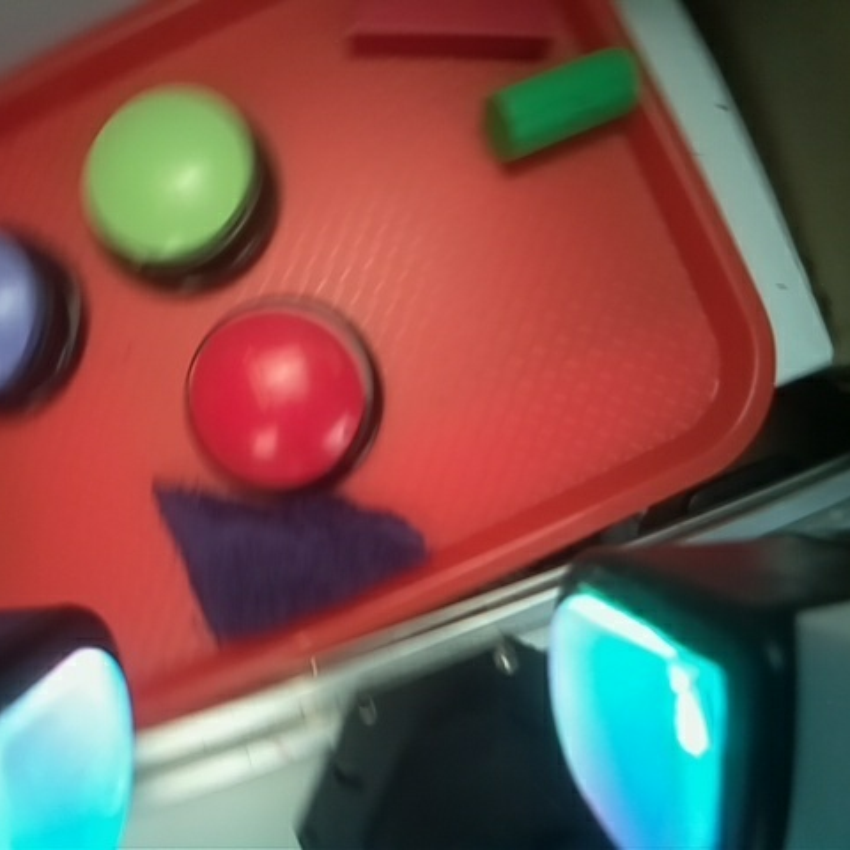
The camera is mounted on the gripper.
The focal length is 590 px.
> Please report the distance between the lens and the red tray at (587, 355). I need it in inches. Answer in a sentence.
From the lens, the red tray at (587, 355) is about 10.4 inches away.
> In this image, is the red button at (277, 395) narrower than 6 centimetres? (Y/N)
N
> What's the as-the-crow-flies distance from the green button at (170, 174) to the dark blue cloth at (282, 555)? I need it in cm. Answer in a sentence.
The distance separating the green button at (170, 174) and the dark blue cloth at (282, 555) is roughly 16.8 centimetres.
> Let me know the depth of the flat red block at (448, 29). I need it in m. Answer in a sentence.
The camera is separated from the flat red block at (448, 29) by 0.256 metres.
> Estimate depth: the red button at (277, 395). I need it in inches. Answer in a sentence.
Along the camera's viewing axis, the red button at (277, 395) is 9.3 inches out.
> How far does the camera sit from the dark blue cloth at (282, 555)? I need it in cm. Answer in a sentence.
In this image, the depth of the dark blue cloth at (282, 555) is roughly 25.3 centimetres.
